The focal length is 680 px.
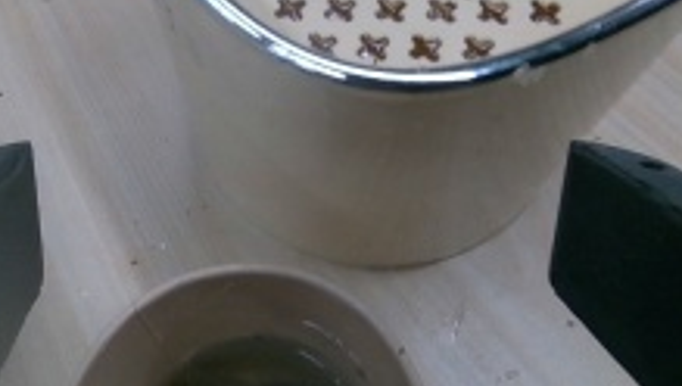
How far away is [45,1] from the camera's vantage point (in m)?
0.28

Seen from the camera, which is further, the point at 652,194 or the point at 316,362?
the point at 316,362

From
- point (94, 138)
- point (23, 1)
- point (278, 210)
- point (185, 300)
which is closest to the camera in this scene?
point (185, 300)

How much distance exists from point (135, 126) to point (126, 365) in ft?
0.41

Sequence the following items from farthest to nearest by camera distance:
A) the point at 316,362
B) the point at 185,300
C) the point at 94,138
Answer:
the point at 94,138
the point at 316,362
the point at 185,300

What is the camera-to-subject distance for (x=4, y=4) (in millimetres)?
275

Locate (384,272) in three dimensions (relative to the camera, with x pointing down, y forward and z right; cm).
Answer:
(2.6, 23.6, 1.3)

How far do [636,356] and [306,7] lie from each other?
97 millimetres

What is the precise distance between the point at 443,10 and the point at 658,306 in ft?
0.29

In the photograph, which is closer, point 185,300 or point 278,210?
point 185,300

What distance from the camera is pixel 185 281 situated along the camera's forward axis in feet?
0.47

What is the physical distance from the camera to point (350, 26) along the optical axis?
15.0 cm

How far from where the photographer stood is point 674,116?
26.8 centimetres

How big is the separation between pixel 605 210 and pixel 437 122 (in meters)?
0.04

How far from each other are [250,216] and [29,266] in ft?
0.47

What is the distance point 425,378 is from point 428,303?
24 millimetres

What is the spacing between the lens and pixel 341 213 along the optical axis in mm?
191

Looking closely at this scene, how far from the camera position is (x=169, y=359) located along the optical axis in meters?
0.17

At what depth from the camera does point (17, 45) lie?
0.27 m

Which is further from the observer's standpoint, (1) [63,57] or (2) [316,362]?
(1) [63,57]

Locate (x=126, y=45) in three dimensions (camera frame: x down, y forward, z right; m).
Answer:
(-0.062, 0.269, -0.090)

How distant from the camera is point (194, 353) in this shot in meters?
0.18

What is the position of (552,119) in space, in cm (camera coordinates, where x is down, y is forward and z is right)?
(-1.6, 15.3, 4.5)
